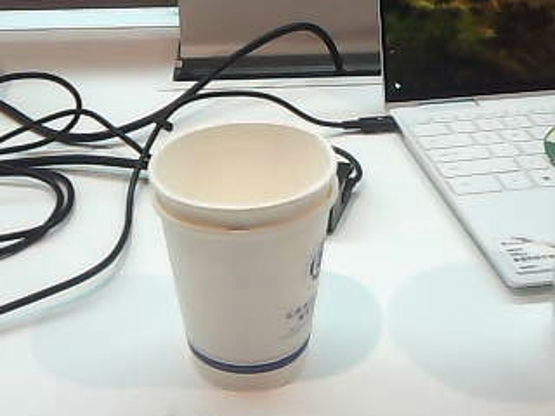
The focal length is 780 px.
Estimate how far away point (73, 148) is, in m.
0.524
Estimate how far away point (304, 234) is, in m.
0.291
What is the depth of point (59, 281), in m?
0.395
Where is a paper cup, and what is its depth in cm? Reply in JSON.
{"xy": [243, 250], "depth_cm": 28.4}
